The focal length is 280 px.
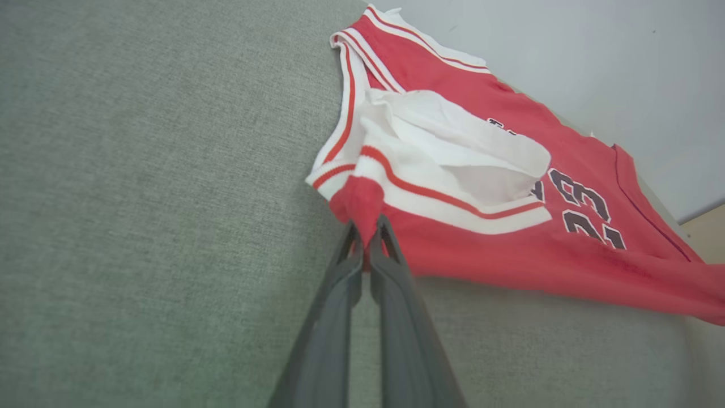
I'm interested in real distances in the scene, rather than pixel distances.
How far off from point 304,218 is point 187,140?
0.07 m

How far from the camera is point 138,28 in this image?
14.3 cm

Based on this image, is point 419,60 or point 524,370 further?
point 419,60

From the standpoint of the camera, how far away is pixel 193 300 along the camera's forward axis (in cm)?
10.2

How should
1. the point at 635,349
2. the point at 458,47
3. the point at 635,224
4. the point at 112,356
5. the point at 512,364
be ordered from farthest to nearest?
the point at 458,47 → the point at 635,224 → the point at 635,349 → the point at 512,364 → the point at 112,356

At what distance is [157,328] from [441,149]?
14.9 cm

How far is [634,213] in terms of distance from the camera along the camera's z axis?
296 millimetres

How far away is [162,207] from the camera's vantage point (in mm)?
110

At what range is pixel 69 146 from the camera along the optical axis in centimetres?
10.5

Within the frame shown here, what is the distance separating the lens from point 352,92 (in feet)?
0.60

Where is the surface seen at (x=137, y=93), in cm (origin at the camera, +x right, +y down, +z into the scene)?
(-10.8, -5.9, 12.6)

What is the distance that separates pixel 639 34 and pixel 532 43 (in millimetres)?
225

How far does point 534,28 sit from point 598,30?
138 millimetres

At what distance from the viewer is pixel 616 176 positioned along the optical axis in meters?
0.34

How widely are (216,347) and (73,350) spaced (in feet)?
0.14

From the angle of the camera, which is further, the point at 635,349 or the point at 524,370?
the point at 635,349

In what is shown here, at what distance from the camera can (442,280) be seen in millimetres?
157

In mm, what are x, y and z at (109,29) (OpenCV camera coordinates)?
(-134, -99, 135)

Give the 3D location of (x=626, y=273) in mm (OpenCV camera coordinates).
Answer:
(221, 48, 221)

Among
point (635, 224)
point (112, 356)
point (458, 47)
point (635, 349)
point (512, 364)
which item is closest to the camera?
point (112, 356)

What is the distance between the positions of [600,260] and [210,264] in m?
0.27

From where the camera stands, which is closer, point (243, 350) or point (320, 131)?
point (243, 350)

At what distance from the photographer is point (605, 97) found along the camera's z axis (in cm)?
63.5
